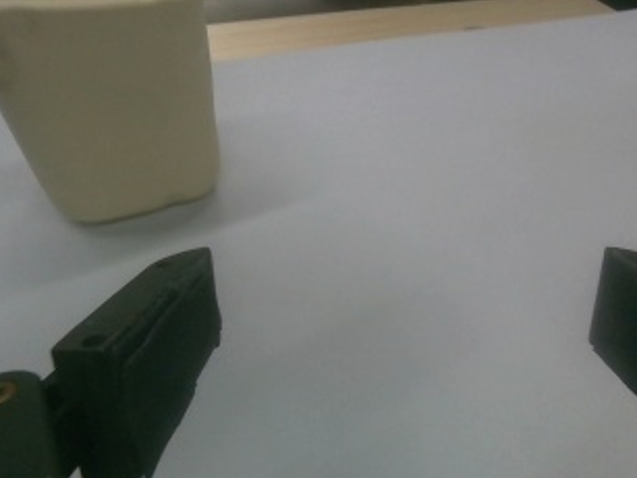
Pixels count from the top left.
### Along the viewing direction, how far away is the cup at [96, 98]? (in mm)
188 millimetres

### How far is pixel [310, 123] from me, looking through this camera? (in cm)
30.8 centimetres

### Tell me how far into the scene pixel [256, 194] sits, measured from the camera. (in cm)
26.1 centimetres

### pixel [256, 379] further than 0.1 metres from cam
yes

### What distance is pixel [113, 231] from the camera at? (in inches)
9.3 inches

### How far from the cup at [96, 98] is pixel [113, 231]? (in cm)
7.3 centimetres

